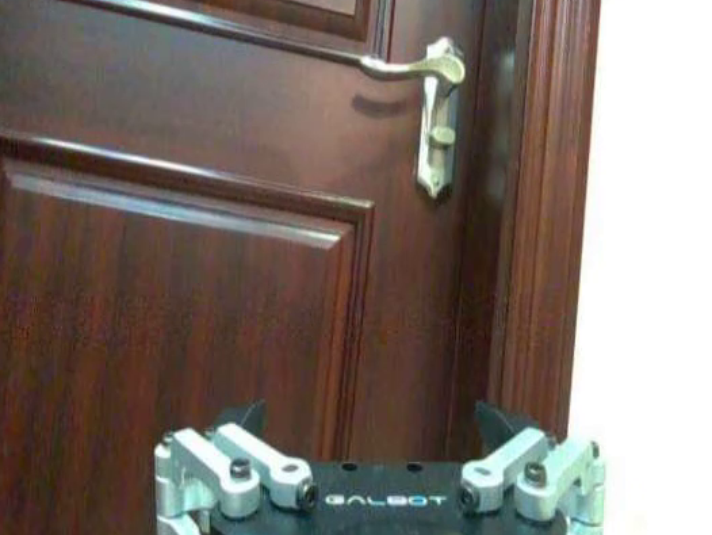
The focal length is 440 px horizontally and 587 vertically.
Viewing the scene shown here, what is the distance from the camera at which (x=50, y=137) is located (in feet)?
1.557

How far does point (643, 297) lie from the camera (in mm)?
475

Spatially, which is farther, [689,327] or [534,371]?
[689,327]

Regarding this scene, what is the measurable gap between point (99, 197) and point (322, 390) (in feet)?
0.975

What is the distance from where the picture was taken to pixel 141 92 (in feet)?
1.608

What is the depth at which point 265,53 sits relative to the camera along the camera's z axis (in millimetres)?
513

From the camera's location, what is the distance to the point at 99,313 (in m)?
0.477

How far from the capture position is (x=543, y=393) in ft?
1.393

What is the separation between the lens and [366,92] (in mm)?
529

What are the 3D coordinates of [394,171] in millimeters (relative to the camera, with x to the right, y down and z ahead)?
(46, -86, 530)

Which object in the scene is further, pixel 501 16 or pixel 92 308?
pixel 501 16

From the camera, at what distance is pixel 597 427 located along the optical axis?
18.12 inches

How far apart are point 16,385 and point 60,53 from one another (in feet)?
0.903

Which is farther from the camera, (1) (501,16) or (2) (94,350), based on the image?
(1) (501,16)

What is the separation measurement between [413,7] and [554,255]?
0.935 feet

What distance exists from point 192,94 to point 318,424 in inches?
12.53

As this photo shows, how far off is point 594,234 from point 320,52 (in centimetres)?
34.4

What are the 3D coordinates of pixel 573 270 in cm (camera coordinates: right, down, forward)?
(21.2, 0.2, 43.3)

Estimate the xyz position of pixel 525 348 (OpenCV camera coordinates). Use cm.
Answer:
(16.4, 5.9, 42.8)

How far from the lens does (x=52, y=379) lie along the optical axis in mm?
468

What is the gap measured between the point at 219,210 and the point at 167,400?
0.554ft
